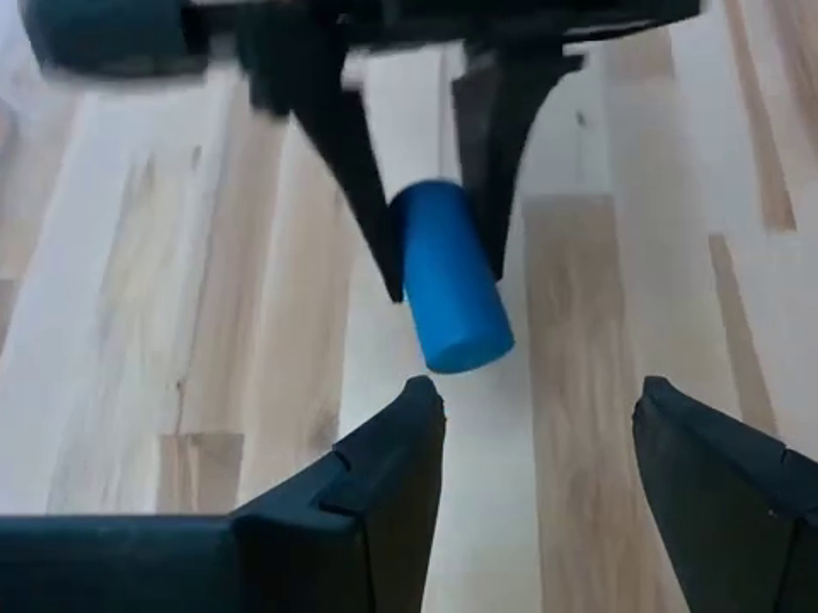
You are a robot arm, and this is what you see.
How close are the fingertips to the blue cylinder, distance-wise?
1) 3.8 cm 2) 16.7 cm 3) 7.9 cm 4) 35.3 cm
3) 7.9 cm
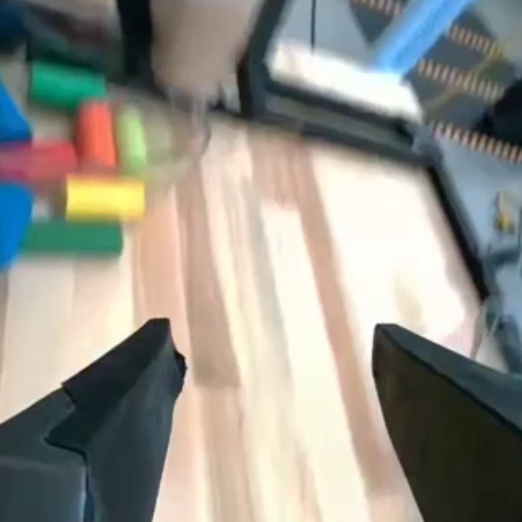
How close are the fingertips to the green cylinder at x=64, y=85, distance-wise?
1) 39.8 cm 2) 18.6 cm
1) 39.8 cm
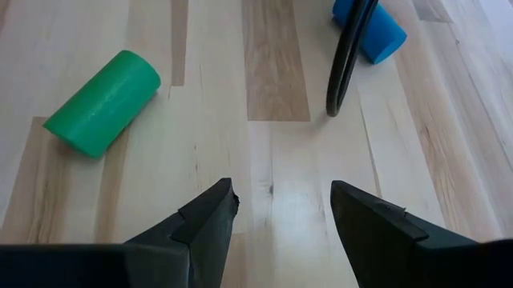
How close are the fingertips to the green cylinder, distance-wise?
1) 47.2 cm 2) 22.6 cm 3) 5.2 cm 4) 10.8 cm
4) 10.8 cm
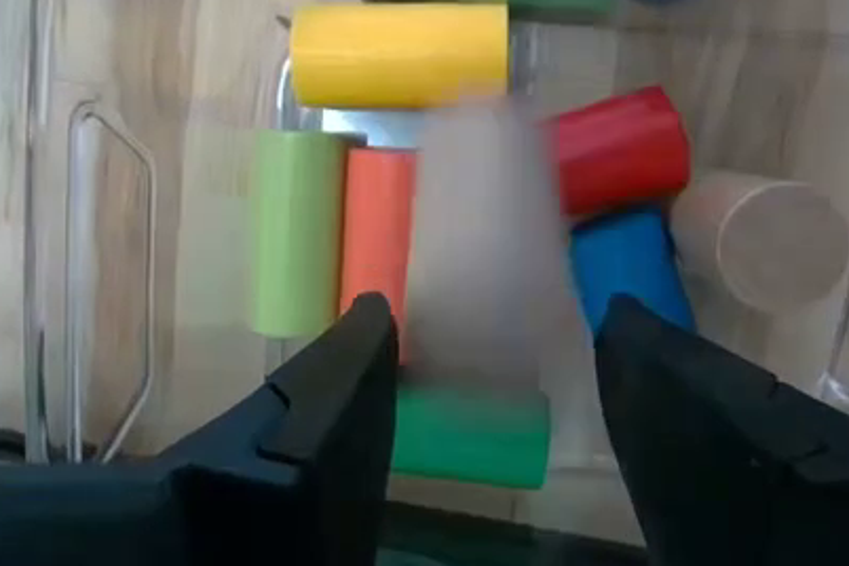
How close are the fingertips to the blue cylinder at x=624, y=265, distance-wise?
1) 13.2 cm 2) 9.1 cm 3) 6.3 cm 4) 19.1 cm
2) 9.1 cm
